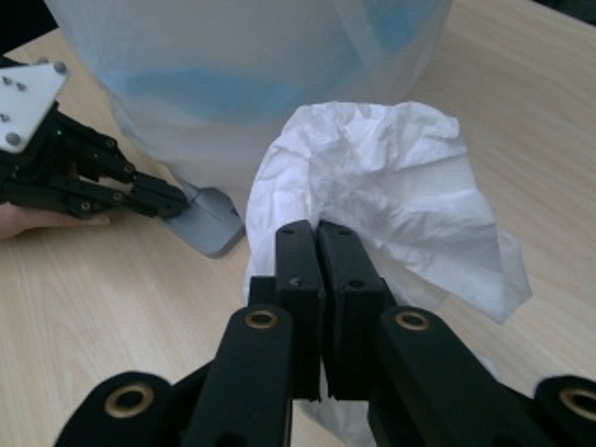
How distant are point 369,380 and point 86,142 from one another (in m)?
0.275

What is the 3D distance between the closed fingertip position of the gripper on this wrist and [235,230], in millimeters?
194

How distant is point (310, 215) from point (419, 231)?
0.107 ft

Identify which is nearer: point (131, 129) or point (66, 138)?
point (131, 129)

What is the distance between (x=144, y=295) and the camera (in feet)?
0.958

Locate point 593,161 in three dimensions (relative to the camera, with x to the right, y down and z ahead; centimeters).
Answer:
(22.2, -4.7, 31.8)

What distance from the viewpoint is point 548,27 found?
406 mm

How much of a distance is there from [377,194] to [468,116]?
27.5 centimetres

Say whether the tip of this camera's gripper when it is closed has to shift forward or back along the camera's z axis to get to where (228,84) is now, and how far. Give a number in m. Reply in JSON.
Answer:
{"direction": "forward", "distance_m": 0.060}

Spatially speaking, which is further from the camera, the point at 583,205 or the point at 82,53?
the point at 583,205

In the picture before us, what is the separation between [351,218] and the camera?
122 mm

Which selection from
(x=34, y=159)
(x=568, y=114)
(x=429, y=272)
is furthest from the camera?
(x=568, y=114)

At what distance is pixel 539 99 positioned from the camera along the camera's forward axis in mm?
357

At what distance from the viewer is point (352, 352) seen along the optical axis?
0.253 feet

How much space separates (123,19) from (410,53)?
0.130 meters

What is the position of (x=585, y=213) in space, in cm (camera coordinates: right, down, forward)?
(20.1, -0.7, 29.6)

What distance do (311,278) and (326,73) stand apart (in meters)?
0.121

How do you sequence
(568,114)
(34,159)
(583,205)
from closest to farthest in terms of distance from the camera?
(34,159)
(583,205)
(568,114)

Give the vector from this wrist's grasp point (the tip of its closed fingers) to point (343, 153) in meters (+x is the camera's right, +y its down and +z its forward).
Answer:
(0.012, -0.028, 0.011)

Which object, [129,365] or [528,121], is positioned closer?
[129,365]

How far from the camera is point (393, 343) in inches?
2.53

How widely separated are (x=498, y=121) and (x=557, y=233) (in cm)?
10.9

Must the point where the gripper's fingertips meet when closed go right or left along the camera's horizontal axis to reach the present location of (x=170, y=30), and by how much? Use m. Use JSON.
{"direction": "left", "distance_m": 0.051}

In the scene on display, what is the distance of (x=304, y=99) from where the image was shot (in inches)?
7.05

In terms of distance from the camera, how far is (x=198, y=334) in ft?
0.894

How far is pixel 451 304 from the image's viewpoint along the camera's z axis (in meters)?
0.269

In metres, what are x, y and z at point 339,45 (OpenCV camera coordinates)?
(0.017, -0.073, 0.167)
